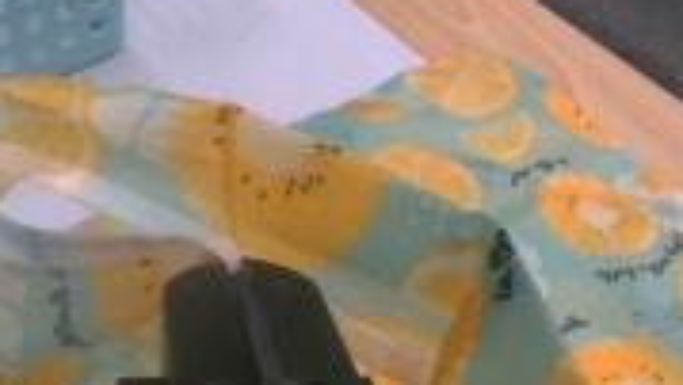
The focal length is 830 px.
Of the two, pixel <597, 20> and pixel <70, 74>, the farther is pixel <597, 20>.
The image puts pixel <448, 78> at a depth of 39.0 centimetres.
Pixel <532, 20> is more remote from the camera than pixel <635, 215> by 11.1 centimetres.
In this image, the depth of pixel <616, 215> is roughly 35.2 centimetres.
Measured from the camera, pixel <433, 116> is 37.2 centimetres away.
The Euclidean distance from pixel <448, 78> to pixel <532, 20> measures 9.7 centimetres.
